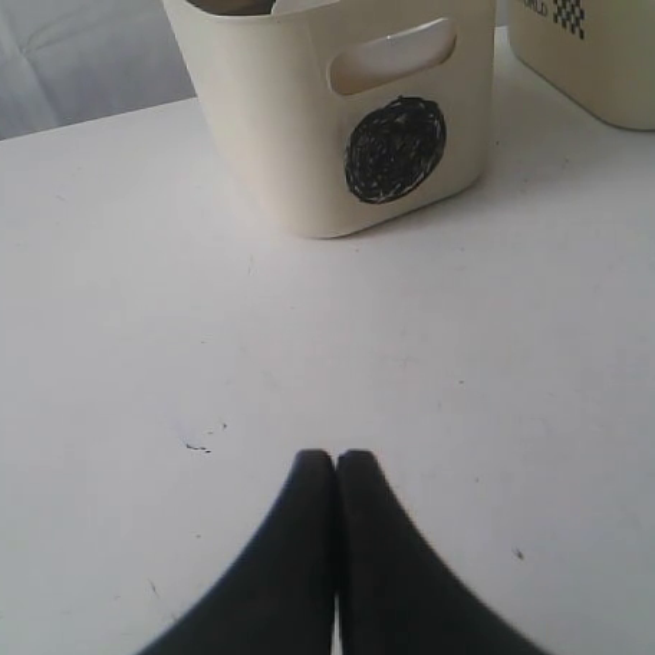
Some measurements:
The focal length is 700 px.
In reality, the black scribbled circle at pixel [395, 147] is 0.07m wide.
